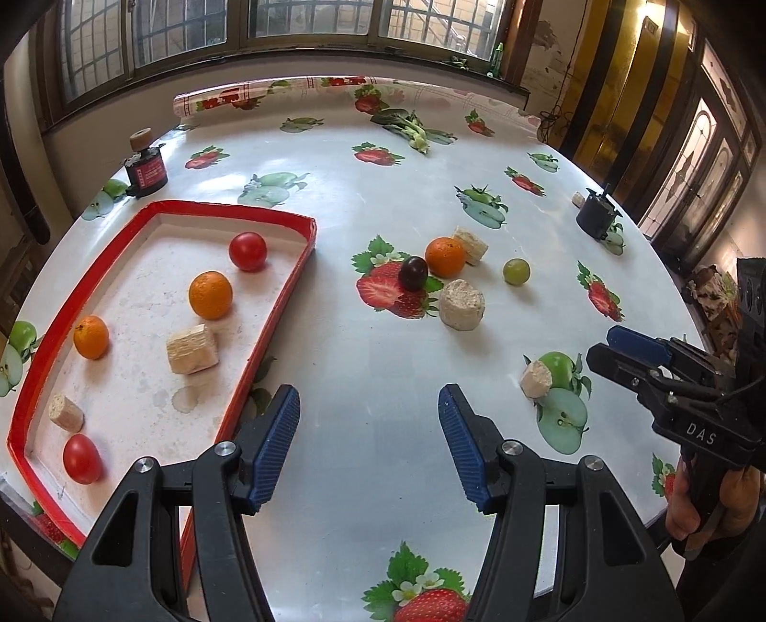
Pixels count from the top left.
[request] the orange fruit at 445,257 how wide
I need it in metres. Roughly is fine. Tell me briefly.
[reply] 0.04 metres
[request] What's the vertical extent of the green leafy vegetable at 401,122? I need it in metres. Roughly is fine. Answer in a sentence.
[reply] I'd say 0.03 metres.
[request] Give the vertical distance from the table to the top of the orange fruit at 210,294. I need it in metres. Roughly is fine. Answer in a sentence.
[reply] It reaches 0.03 metres.
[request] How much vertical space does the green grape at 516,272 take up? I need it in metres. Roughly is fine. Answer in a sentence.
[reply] I'd say 0.02 metres.
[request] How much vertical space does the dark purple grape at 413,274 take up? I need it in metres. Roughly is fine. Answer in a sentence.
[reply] It's 0.02 metres tall.
